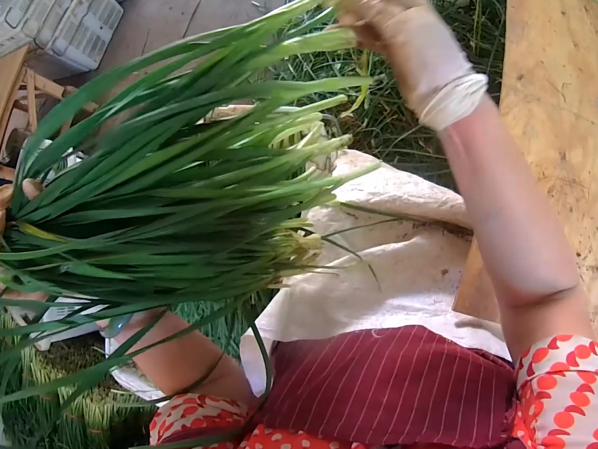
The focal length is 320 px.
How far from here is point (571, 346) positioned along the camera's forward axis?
15.2cm

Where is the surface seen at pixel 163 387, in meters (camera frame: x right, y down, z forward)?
(-0.145, 0.172, 0.289)

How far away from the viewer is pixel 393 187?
42.7 centimetres

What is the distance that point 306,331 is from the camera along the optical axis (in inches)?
15.74

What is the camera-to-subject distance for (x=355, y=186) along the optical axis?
1.478 ft

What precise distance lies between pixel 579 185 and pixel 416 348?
12.29 inches

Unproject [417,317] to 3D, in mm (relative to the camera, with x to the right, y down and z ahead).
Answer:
(147, 120, 377)

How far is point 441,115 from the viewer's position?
19.5cm

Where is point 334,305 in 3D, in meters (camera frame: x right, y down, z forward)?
(0.045, 0.103, 0.403)

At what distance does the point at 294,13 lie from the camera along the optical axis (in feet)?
0.559

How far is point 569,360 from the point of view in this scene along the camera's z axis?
0.481 ft

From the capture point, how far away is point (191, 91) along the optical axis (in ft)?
0.586

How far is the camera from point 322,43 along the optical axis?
210mm
